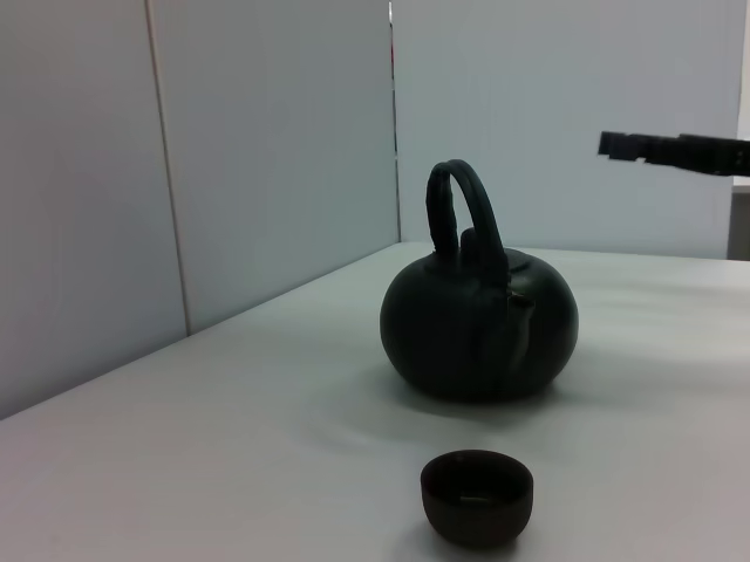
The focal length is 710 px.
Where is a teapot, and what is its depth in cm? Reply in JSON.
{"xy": [481, 315], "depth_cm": 42.9}
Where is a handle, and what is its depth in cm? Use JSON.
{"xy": [441, 216], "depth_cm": 51.5}
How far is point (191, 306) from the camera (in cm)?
64.2
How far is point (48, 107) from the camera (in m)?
0.497
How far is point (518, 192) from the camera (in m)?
0.882
